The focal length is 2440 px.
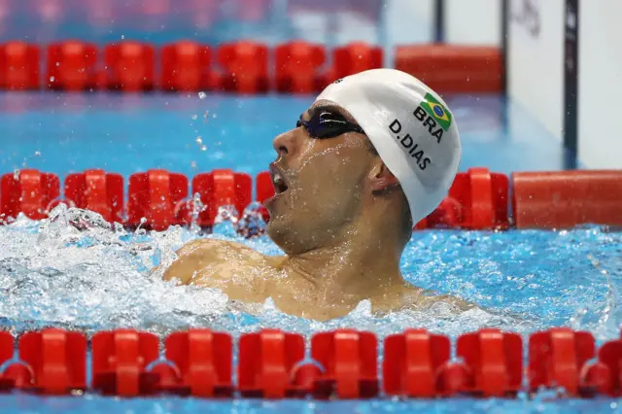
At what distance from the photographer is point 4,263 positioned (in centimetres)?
648

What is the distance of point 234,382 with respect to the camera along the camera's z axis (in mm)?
5773

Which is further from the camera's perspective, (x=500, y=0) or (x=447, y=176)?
(x=500, y=0)

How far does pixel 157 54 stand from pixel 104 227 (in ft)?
23.1

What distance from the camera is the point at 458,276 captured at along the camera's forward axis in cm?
752

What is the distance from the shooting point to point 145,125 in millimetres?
11711

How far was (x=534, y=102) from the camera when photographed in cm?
1209

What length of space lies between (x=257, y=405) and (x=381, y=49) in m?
8.80

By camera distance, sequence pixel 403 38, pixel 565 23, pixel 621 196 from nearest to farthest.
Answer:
pixel 621 196
pixel 565 23
pixel 403 38

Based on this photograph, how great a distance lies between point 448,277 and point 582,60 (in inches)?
114

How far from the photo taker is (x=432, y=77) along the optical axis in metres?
13.0

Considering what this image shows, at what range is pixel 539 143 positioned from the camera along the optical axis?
11281 millimetres

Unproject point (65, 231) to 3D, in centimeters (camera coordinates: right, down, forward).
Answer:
(-74, 7, 738)

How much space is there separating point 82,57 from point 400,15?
5.86 metres

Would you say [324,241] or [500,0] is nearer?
[324,241]

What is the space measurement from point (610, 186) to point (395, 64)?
447cm

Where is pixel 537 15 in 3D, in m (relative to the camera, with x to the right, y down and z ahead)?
(1.08, -0.91, 11.65)

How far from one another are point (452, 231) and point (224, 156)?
2.16 metres

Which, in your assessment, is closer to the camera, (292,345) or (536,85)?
(292,345)

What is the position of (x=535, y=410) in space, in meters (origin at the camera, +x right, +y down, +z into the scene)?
(0.50, 0.45, 5.42)

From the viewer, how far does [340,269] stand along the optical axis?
5.92 meters

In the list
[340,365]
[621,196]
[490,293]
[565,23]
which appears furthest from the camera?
[565,23]

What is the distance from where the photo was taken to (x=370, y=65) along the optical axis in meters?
13.4
